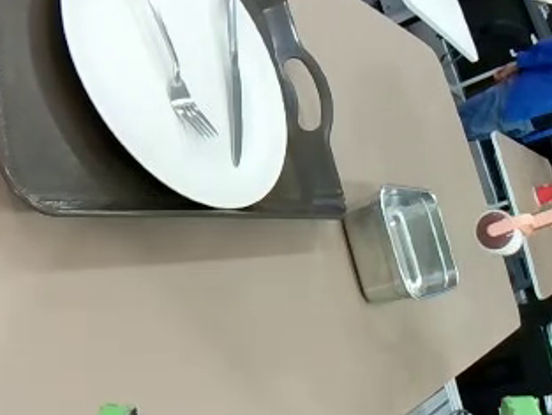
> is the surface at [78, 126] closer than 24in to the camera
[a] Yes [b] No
[a] Yes
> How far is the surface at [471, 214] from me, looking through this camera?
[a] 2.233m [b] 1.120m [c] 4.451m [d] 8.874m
[b] 1.120m
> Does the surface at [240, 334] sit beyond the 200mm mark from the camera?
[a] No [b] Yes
[b] Yes
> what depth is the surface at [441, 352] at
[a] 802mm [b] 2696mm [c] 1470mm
[a] 802mm
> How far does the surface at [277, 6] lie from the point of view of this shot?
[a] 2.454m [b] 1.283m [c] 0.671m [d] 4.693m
[c] 0.671m
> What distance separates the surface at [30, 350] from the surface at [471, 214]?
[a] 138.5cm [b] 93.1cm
[b] 93.1cm
